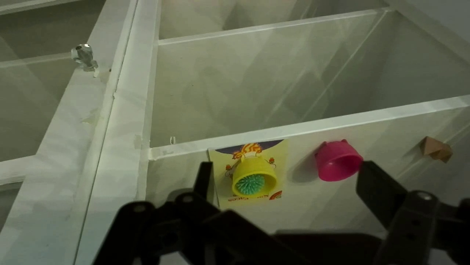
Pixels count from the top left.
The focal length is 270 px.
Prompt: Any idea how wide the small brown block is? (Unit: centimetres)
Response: roughly 2.7 cm

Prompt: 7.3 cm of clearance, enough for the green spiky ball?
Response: yes

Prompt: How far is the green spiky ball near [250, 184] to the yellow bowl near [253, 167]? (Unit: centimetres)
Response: Approximately 2.5 cm.

